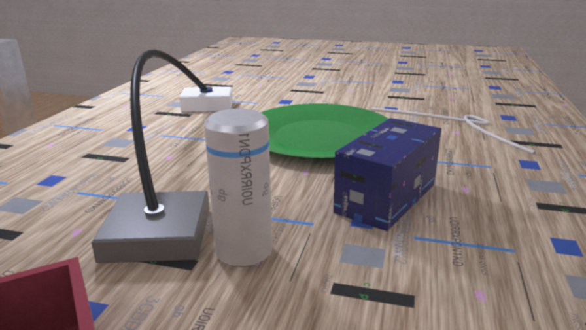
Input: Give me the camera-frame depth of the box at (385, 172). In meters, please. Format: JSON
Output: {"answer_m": 0.452}
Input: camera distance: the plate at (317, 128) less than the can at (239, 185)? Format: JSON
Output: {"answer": false}
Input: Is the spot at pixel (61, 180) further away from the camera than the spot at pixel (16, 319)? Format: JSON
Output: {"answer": true}
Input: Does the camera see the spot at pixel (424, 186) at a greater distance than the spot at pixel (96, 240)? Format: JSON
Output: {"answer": true}
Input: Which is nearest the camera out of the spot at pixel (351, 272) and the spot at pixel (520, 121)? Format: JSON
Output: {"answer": "spot at pixel (351, 272)"}
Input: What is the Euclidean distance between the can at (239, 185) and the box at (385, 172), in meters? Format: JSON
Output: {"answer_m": 0.148}
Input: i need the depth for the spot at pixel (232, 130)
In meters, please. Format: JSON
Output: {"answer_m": 0.367}
